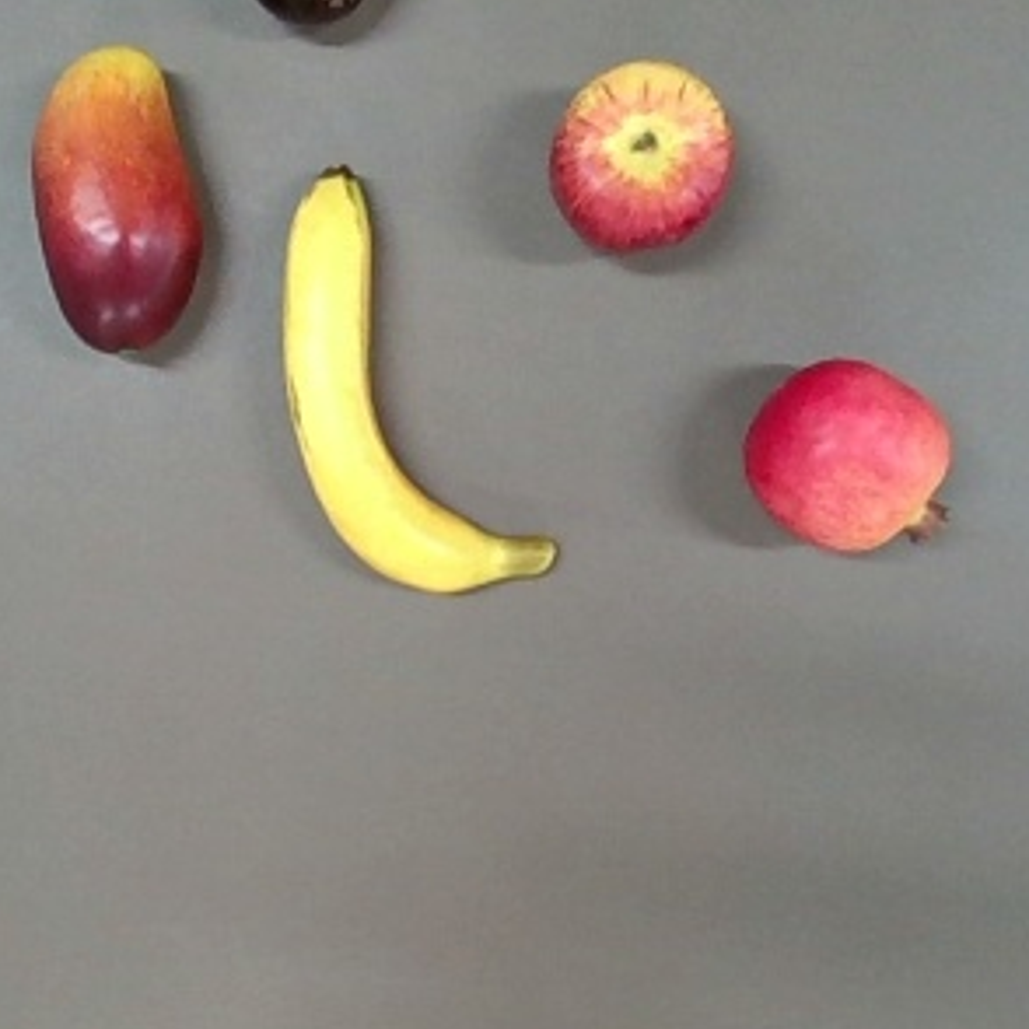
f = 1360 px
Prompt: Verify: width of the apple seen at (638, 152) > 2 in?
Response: Yep.

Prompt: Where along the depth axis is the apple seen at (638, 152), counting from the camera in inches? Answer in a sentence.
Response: The distance between the lens and the apple seen at (638, 152) is 20.3 in.

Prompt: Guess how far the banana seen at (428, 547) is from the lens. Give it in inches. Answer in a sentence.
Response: The scene depth at the banana seen at (428, 547) is 23.1 in.

